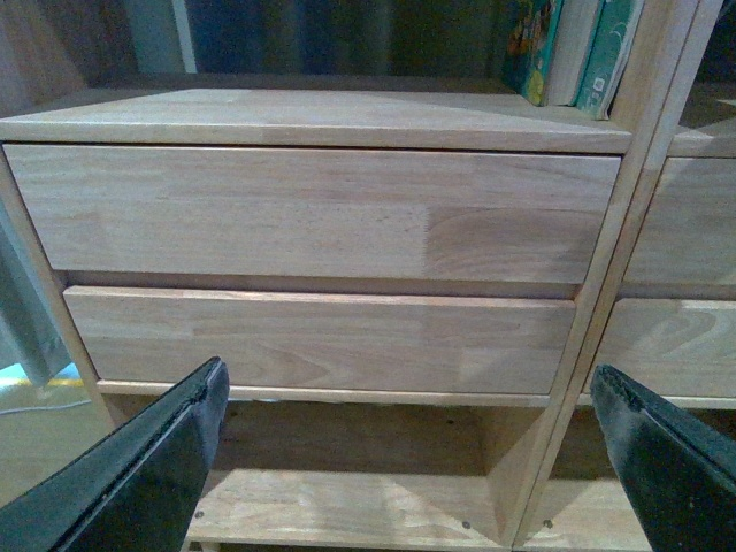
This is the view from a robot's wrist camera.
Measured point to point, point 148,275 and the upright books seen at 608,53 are 0.492 m apart.
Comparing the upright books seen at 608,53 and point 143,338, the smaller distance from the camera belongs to the upright books seen at 608,53.
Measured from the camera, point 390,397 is 0.549 m away.
